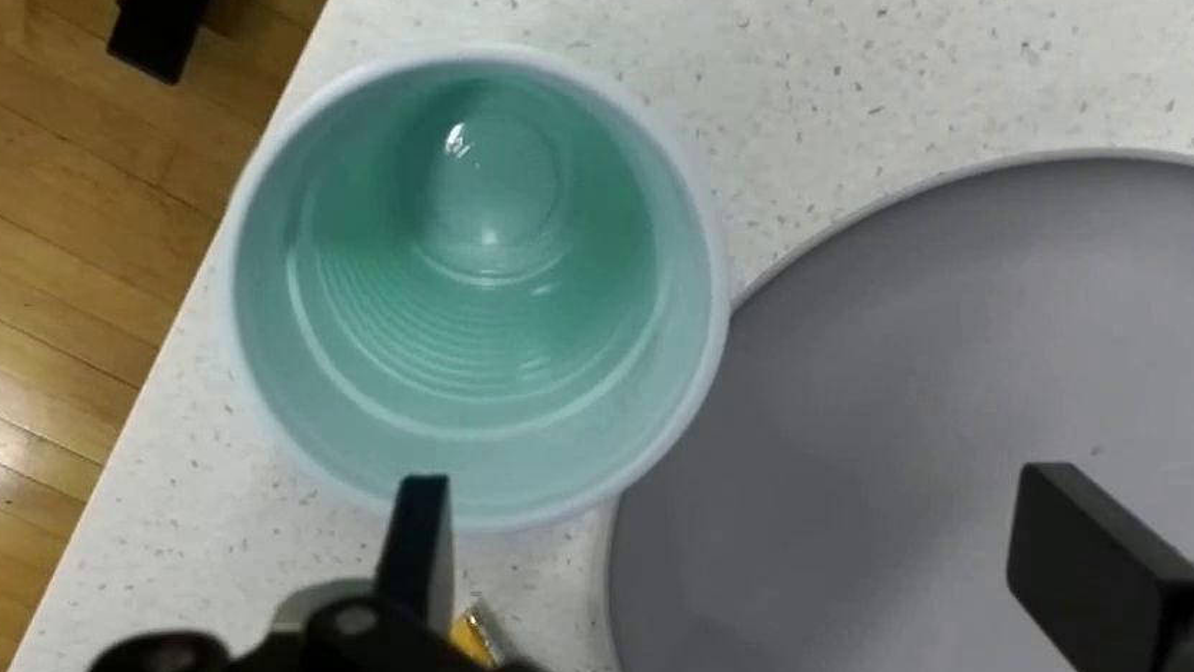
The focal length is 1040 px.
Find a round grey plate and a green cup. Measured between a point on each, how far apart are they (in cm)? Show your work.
Round grey plate: at (1108, 313), depth ≈ 31.2 cm
Green cup: at (479, 309), depth ≈ 28.9 cm
Offset across the image ≈ 18.7 cm
Depth offset = 31.2 − 28.9 = 2.3 cm
Distance = √(offset across the image² + depth offset²) = √(18.7² + 2.3²) = 18.8 cm
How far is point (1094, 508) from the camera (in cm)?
13.9
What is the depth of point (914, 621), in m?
0.353
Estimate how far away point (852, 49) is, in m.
0.286
